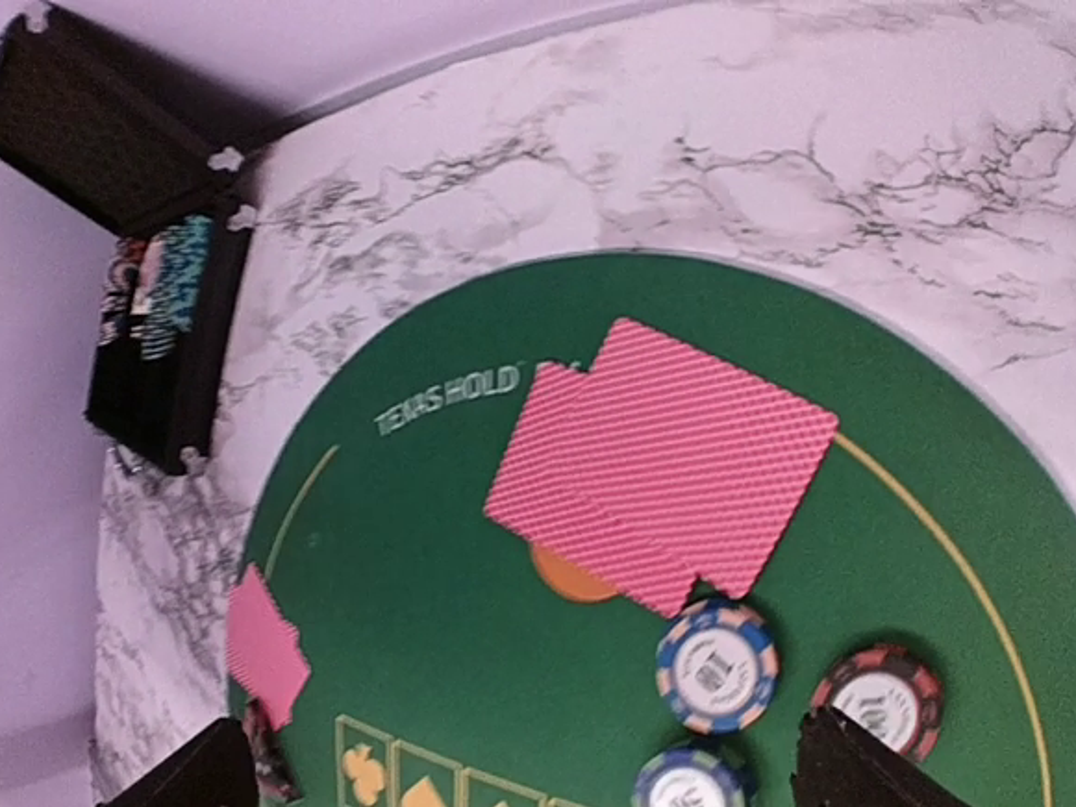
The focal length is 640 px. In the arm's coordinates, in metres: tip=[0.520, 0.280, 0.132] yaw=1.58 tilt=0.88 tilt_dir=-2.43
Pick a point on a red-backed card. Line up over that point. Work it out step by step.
Red-backed card: pixel (695, 452)
Spot straight below the gripper: (748, 657)
Offset right in the image ~ -0.017 m
Offset up in the image ~ 0.065 m
Image right, in the arm's axes = (cos(yaw), sin(yaw)) = (cos(1.58), sin(1.58)) = (-0.009, 1.000)
Image up, in the arm's axes = (-sin(yaw), cos(yaw)) = (-1.000, -0.009)
Move = offset right * image right + offset up * image up = -0.017 * (-0.009, 1.000) + 0.065 * (-1.000, -0.009) = (-0.065, -0.018) m
Target = tip + move = (0.520, 0.280) + (-0.065, -0.018) = (0.455, 0.262) m
Length of the move = sqrt((-0.065)**2 + (-0.018)**2) = 0.067 m
Already lined up (within 0.02 m)? 0.067 >= 0.02, so no
